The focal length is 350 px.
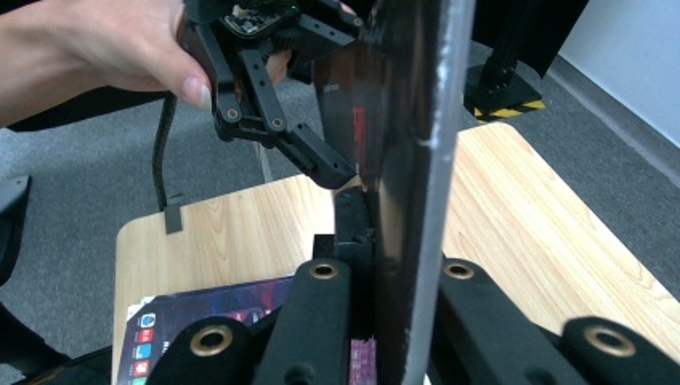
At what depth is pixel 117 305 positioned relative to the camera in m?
0.391

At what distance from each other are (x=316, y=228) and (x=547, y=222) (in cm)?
29.9

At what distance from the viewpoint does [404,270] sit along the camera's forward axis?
0.059 meters

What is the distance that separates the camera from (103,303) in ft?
3.334

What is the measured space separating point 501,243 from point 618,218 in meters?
1.016

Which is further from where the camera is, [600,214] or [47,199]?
[47,199]

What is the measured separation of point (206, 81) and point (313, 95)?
1441mm

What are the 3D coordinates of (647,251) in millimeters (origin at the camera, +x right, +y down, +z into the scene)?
(956, 183, 1072)

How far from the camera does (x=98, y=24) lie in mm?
193

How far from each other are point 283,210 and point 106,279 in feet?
2.974

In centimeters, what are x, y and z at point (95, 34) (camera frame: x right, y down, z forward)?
(-13.7, -8.9, 19.5)

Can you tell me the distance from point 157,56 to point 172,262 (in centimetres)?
30.4

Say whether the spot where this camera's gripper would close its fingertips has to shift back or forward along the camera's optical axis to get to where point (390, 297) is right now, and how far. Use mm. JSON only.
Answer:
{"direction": "back", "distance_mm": 44}

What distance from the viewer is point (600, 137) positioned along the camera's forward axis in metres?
1.370

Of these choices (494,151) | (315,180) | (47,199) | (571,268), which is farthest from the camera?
(47,199)

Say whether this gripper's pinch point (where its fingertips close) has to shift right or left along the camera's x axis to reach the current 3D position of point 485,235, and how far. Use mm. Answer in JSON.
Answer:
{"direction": "right", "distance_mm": 175}

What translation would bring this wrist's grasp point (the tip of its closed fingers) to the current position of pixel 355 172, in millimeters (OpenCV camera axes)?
(-1, -16, 63)

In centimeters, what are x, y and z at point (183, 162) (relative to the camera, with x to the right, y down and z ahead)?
(-59.8, -11.2, 133.8)

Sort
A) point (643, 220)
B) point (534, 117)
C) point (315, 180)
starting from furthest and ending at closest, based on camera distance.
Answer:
point (534, 117) → point (643, 220) → point (315, 180)

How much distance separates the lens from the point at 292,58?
0.222 m

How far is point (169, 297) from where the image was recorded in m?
0.367

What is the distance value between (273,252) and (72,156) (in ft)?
4.488

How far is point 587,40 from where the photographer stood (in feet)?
4.676

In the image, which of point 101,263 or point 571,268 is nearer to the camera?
point 571,268

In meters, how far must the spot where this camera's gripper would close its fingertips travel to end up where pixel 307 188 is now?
0.376

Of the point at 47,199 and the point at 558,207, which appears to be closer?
the point at 558,207

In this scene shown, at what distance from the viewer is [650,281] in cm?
39.9
